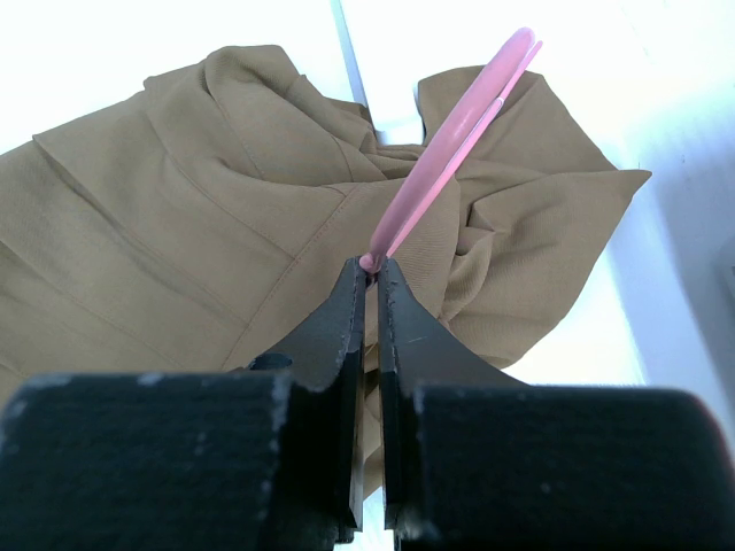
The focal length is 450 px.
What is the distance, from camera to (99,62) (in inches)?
12.87

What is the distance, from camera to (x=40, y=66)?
1.074 feet

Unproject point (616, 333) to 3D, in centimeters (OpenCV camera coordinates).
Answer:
(14.5, 3.3, 26.7)

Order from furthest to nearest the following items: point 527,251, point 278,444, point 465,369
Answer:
point 527,251, point 465,369, point 278,444

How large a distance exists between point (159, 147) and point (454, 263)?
0.189 metres

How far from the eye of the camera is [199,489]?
0.033 metres

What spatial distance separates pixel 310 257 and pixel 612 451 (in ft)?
0.761

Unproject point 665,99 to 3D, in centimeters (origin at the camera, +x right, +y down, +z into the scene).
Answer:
(20.4, -12.4, 30.9)

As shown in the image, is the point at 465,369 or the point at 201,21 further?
the point at 201,21

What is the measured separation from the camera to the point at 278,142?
26.7cm

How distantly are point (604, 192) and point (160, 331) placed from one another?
0.269 m

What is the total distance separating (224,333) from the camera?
252 millimetres

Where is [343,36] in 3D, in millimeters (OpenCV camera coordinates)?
(-21, -175, 322)

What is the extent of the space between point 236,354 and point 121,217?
106mm

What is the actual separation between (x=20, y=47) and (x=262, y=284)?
0.907 feet

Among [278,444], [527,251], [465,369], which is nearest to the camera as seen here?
[278,444]

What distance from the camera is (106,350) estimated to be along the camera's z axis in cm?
25.0

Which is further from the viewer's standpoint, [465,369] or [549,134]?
[549,134]

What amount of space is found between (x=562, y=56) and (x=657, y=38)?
73mm

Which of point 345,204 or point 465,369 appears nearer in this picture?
point 465,369

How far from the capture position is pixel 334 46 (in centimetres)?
32.4

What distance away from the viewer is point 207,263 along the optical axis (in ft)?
0.845

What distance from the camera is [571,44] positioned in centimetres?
32.3
